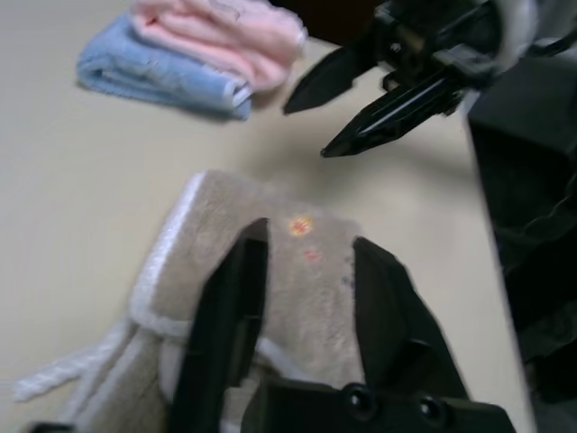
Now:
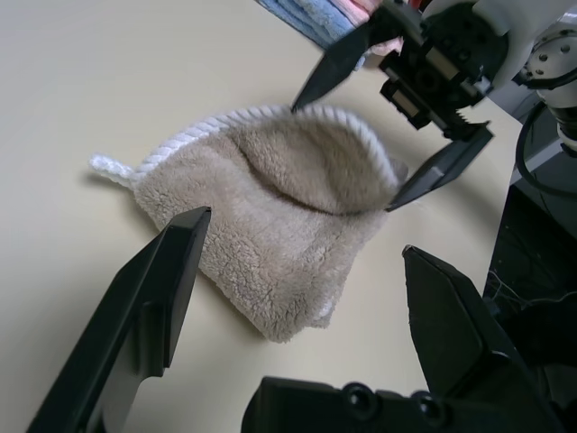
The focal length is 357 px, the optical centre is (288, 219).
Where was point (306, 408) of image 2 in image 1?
on the gripper
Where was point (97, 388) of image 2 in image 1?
on the gripper
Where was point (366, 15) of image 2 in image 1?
[230, 55]
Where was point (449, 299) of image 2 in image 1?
on the gripper
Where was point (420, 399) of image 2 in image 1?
on the gripper
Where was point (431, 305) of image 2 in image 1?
on the gripper
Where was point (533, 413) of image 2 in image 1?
on the gripper
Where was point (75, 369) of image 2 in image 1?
on the gripper
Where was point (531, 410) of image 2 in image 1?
on the gripper
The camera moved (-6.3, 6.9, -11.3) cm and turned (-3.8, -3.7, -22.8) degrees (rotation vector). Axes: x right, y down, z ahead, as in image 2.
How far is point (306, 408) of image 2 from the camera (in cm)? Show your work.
Same point in image 1: it moves with the camera, so can't triangulate
Depth ≈ 6.0 cm
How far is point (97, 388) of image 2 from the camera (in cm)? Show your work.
Same point in image 1: it moves with the camera, so can't triangulate
Depth ≈ 5.8 cm
